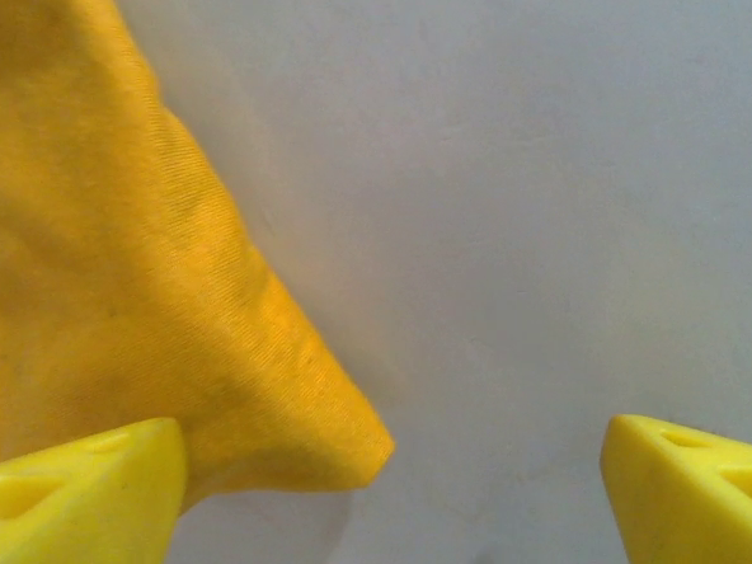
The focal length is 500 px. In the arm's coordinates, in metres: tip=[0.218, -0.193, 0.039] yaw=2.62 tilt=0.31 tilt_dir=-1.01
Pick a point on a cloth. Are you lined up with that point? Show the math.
Cloth: pixel (132, 306)
Going straight down, the gripper lands at: (419, 384)
Gap right in the image: about -0.055 m
Gap up in the image: about 0.022 m
Image right, in the arm's axes = (cos(yaw), sin(yaw)) = (cos(2.62), sin(2.62)) = (-0.867, 0.498)
Image up, in the arm's axes = (-sin(yaw), cos(yaw)) = (-0.498, -0.867)
Move = gap right * image right + gap up * image up = -0.055 * (-0.867, 0.498) + 0.022 * (-0.498, -0.867) = (0.037, -0.046) m
Target = tip + move = (0.218, -0.193) + (0.037, -0.046) = (0.255, -0.239) m
Distance to move = sqrt(0.037^2 + (-0.046)^2) = 0.059 m
Lined up (within 0.02 m)? 0.059 >= 0.02, so no
